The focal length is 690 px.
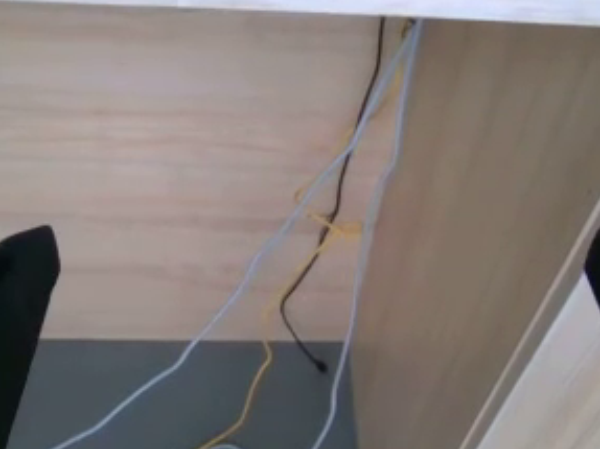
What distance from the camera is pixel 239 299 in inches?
48.59

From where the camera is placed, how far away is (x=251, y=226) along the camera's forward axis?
3.649 feet

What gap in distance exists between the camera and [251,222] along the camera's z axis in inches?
43.49

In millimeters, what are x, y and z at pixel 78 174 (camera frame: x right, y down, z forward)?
(-321, -72, 1032)

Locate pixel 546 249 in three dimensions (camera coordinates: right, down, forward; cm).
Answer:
(18.1, 1.9, 52.4)

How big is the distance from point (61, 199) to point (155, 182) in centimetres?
14.9

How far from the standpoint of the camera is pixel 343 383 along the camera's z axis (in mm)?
1266

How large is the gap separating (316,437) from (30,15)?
787 mm

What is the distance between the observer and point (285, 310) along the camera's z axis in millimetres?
1256

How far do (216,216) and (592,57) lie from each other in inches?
27.91

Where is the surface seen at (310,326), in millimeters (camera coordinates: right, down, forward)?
(21, 189, 1289)

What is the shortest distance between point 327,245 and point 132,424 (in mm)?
457

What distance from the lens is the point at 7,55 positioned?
89.7cm

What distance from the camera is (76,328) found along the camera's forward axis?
4.229 ft

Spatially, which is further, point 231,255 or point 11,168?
point 231,255

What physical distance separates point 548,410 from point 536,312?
102 millimetres

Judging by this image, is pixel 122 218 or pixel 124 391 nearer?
pixel 122 218

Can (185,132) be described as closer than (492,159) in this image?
No

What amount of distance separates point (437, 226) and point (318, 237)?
0.36 meters

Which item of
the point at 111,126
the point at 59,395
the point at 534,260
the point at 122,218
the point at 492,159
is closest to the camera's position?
the point at 534,260

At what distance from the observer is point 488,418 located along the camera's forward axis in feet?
2.03

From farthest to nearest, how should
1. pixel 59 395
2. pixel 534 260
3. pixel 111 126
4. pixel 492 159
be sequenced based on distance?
pixel 59 395 > pixel 111 126 > pixel 492 159 > pixel 534 260

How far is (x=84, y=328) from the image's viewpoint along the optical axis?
4.230ft
